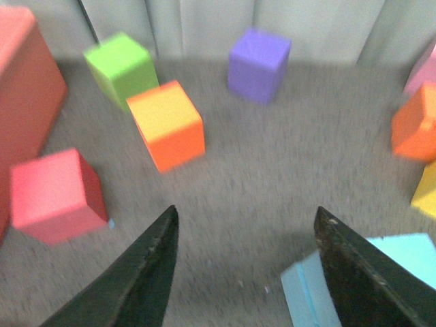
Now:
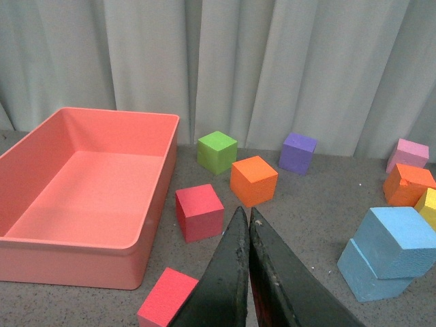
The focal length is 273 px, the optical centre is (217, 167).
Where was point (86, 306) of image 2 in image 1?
out of view
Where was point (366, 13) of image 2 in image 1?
out of view
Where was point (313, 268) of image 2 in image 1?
[240, 284]
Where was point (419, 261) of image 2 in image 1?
out of view
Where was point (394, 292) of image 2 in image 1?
out of view
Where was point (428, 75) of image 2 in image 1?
out of view
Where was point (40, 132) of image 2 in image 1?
out of view
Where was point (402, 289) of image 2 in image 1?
out of view
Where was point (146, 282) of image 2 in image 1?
out of view
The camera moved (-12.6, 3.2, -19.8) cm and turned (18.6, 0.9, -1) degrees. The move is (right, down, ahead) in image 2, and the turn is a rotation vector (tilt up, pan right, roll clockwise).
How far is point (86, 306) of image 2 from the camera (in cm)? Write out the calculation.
Same point in image 1: out of view, so can't triangulate
Depth ≈ 33.3 cm
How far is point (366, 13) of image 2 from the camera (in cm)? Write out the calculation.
Same point in image 1: out of view, so can't triangulate
Depth ≈ 48.8 cm
